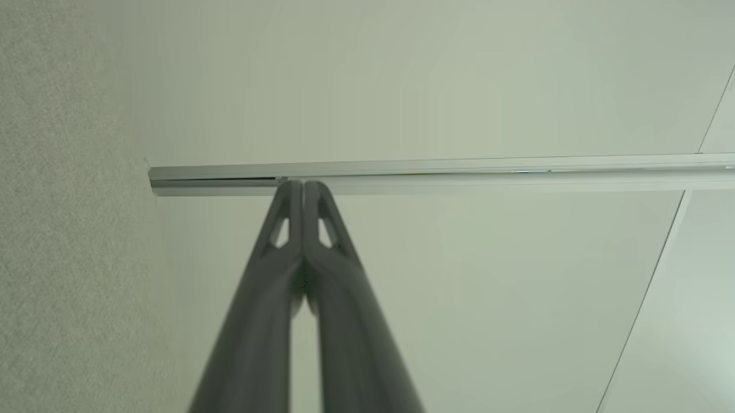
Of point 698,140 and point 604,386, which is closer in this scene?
point 698,140

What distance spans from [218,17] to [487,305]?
786 mm

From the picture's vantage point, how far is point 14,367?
19.3 centimetres

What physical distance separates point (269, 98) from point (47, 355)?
20.23 inches

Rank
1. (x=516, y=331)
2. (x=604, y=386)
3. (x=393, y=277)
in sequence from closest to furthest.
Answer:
1. (x=393, y=277)
2. (x=516, y=331)
3. (x=604, y=386)

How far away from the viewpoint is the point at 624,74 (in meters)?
0.74

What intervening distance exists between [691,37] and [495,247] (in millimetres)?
494

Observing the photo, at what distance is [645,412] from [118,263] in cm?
135.5

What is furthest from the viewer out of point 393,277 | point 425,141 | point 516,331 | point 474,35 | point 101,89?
point 516,331

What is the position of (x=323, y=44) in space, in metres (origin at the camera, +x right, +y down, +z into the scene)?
(-0.068, -0.255, 0.628)

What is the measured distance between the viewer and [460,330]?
3.233 ft

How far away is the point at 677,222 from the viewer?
2.975 feet

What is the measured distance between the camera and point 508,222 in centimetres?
85.8

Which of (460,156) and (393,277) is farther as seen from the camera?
(393,277)

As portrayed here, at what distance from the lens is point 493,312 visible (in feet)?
3.19

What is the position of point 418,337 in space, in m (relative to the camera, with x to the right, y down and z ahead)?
(0.109, 0.289, 0.978)

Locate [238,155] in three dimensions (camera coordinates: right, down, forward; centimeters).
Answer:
(-22.6, -8.9, 70.3)

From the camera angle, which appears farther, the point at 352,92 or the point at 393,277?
the point at 393,277

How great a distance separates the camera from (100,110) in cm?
28.1

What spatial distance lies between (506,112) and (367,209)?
29.7 centimetres

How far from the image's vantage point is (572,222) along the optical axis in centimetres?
87.8

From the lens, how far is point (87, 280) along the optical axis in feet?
0.85

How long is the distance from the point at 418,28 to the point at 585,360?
886 mm
